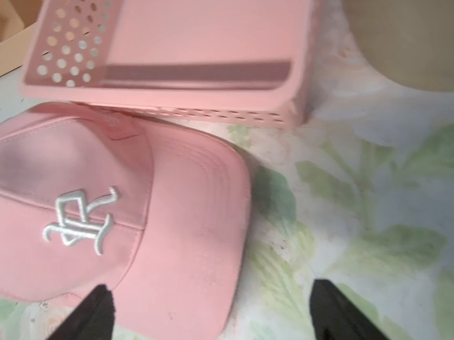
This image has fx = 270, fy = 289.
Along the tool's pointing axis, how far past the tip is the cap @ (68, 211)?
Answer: 7.7 centimeters
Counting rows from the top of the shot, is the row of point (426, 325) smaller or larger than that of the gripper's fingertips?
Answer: larger
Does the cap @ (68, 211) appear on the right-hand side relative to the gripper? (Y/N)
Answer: N
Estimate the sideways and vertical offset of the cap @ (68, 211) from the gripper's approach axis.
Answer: left 9.3 centimeters; down 3.2 centimeters
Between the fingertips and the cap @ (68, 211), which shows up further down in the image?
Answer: the fingertips
